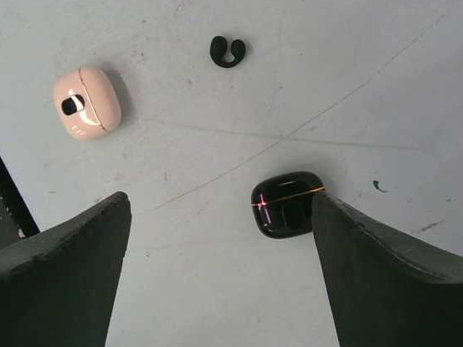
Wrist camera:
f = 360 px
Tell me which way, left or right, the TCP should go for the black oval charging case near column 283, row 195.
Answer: right
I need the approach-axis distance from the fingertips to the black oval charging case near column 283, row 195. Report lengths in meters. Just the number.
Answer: 0.058
